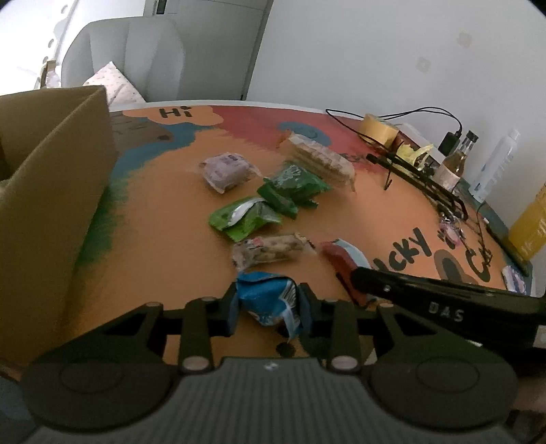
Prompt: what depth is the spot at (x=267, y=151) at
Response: Approximately 0.337 meters.

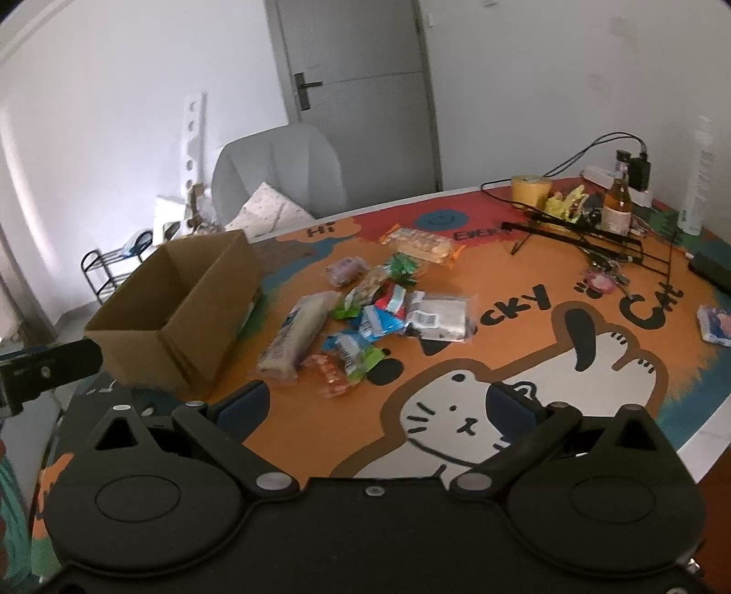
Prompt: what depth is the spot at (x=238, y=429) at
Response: Approximately 0.102 meters.

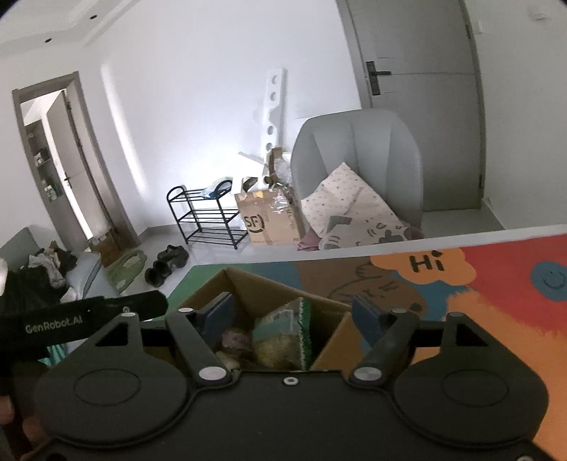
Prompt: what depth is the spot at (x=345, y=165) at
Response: Approximately 0.921 meters.

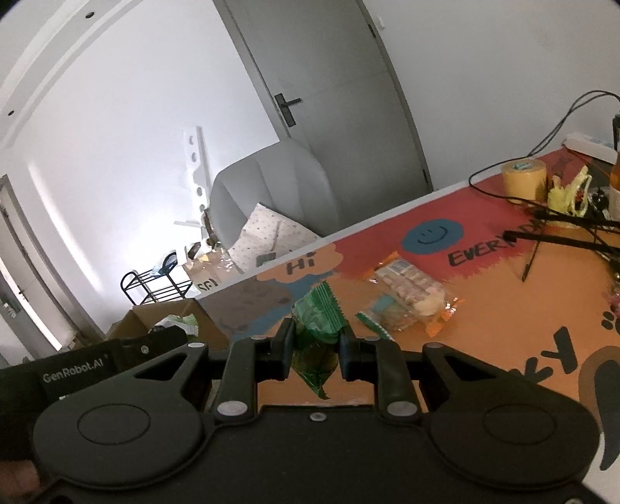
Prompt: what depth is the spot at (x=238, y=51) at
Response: Approximately 1.461 meters.

